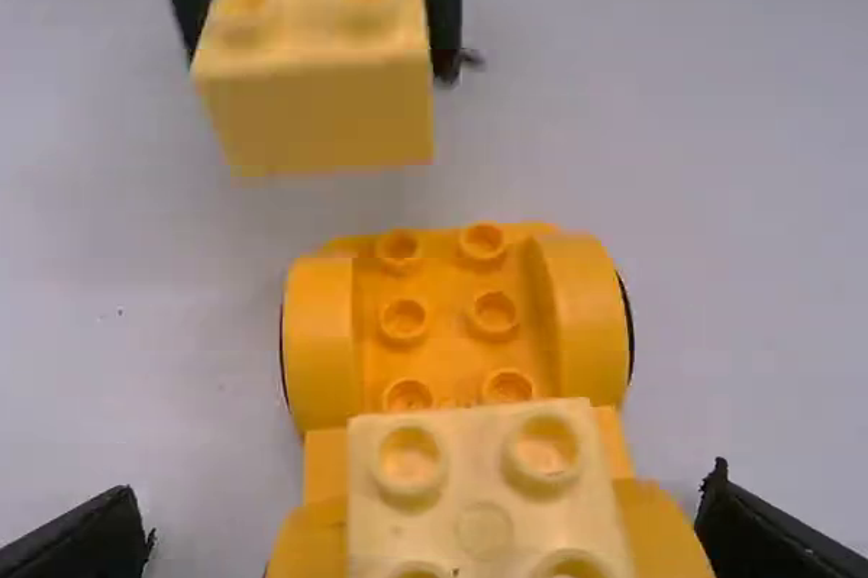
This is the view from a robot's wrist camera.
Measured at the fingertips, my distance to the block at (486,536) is 1.2 in.
